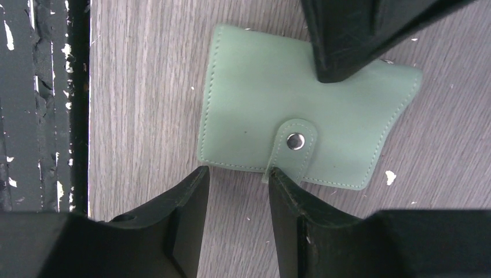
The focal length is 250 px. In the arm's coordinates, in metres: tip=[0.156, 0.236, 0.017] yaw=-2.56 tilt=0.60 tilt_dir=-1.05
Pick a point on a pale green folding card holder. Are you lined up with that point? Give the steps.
Pale green folding card holder: at (268, 102)
Spot straight below the gripper: (237, 171)
Gap right in the picture ~ 0.016 m
Gap up in the picture ~ 0.042 m
Picture right, in the arm's axes = (cos(yaw), sin(yaw)) = (cos(-2.56), sin(-2.56)) = (-0.836, -0.549)
Picture up, in the arm's axes = (-sin(yaw), cos(yaw)) = (0.549, -0.836)
Move = gap right * picture right + gap up * picture up = 0.016 * (-0.836, -0.549) + 0.042 * (0.549, -0.836) = (0.010, -0.044) m
Goal = tip + move = (0.156, 0.236) + (0.010, -0.044) = (0.166, 0.192) m
Length of the move = sqrt(0.010**2 + (-0.044)**2) = 0.045 m
Lined up (within 0.02 m)? 0.045 >= 0.02, so no
